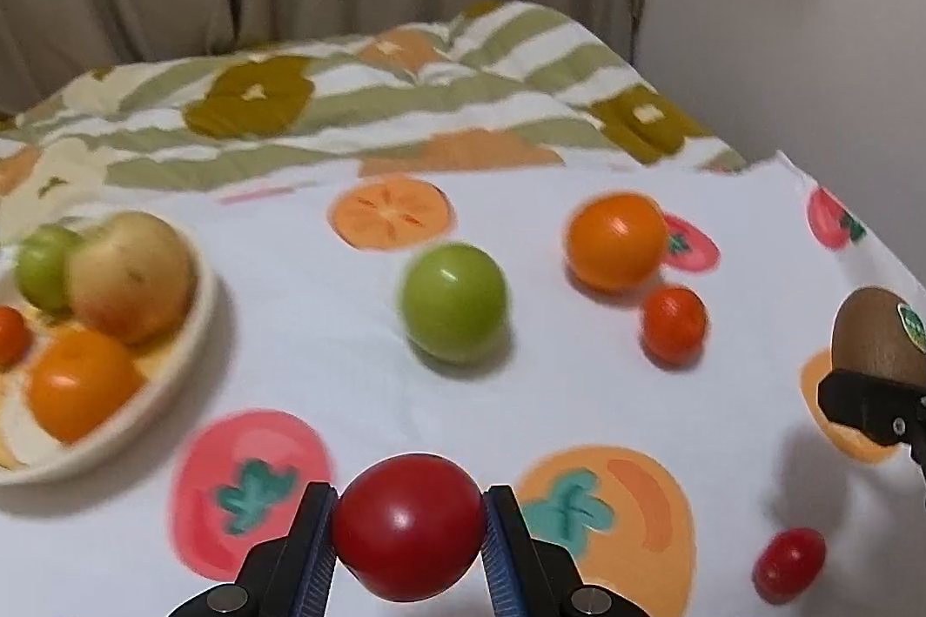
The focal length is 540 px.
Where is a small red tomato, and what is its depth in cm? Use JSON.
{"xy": [788, 565], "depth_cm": 16.5}
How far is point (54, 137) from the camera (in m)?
0.817
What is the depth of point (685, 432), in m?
0.233
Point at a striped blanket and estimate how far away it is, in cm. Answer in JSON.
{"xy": [327, 91], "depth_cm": 78.8}
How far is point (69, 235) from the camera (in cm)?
27.5
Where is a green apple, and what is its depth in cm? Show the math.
Pixel: (453, 300)
Endpoints: (453, 243), (453, 368)
Apparent size = 368 - 243 = 125 px
True size ~ 5.8 cm
Distance = focal length * true size / apparent size = 540 * 5.8 / 125 = 25.1 cm
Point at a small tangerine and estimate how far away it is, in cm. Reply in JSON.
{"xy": [673, 322], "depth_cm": 24.3}
